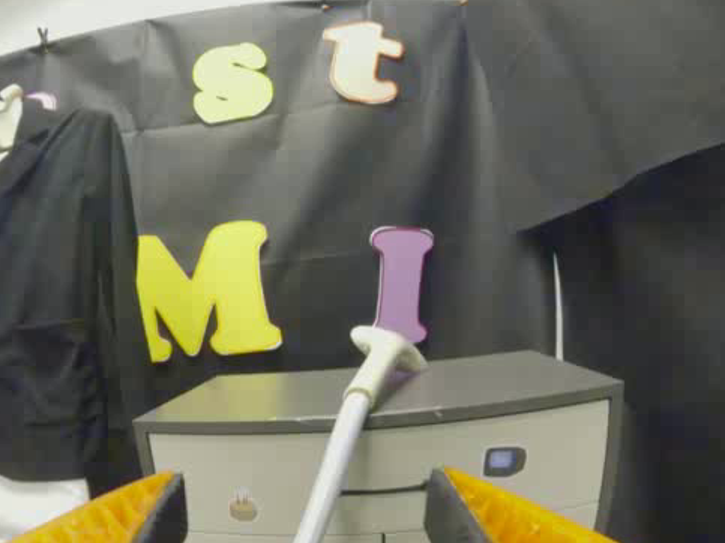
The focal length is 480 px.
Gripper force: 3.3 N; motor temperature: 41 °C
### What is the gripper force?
3.3 N

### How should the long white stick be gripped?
Firmly, around its straight shaft.

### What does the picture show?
A white stick with a wider end is in front of a grey cabinet with pale drawers, with colourful letters on a black backdrop behind it and orange gripper fingers at the bottom.

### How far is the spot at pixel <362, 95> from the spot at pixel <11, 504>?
45.1 inches

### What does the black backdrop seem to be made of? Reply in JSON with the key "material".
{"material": "fabric"}

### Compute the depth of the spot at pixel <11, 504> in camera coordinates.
17.6 inches

